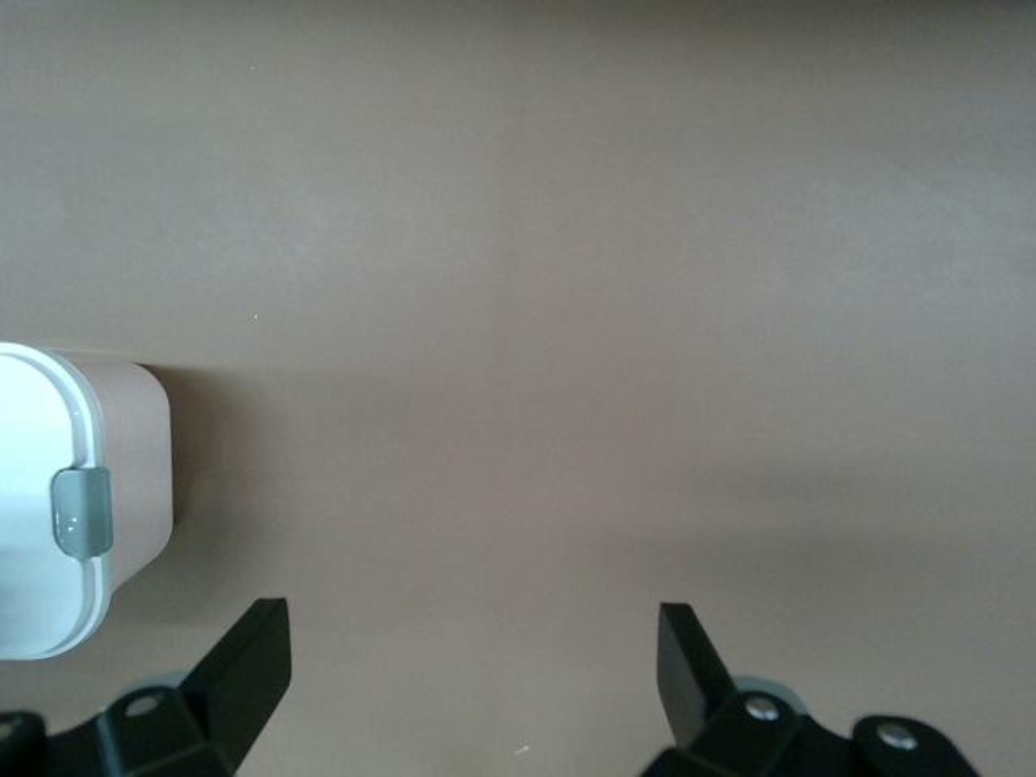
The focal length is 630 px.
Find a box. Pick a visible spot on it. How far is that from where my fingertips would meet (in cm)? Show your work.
Where the fingertips would meet: pixel (480, 619), depth ≈ 16.4 cm
Box: pixel (84, 421), depth ≈ 44.7 cm
Ahead = object depth − fingertip depth = 44.7 − 16.4 = 28.3 cm
Right of the fingertips ≈ -30.4 cm
Down from the fingertips ≈ -3.8 cm
Distance = √(ahead² + right² + down²) = √(28.3² + (-30.4)² + (-3.8)²) = 41.7 cm
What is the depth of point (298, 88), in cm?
55.0
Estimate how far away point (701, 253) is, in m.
0.560
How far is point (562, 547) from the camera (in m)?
0.597
